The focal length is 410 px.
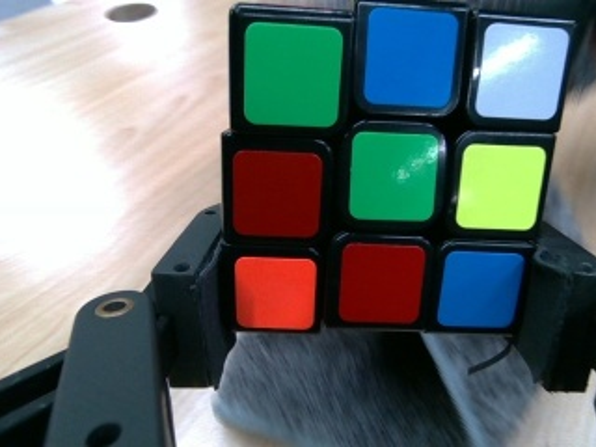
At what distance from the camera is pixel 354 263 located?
0.081 metres

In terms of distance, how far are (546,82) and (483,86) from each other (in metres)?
0.012

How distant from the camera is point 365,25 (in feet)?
0.232

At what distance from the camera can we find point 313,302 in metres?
0.084

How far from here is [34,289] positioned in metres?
0.198

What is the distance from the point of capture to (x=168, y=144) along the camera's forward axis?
0.271 m

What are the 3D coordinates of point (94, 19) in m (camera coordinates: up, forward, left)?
(0.201, 0.408, 0.200)

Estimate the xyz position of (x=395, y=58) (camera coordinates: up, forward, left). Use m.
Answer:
(0.030, 0.072, -0.018)

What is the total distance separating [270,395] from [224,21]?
36.3 cm

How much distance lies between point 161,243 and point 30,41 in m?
0.291

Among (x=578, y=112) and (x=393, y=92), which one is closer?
(x=393, y=92)

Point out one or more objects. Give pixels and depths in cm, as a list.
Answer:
- scrambled puzzle cube (392,168): 7.7 cm

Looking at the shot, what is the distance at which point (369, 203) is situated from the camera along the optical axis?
0.259 ft

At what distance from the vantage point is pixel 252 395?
0.528ft

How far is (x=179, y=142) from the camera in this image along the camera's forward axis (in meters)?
0.272

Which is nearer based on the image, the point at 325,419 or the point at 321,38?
the point at 321,38

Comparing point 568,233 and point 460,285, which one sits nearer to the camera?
point 460,285

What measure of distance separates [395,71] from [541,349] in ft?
0.197
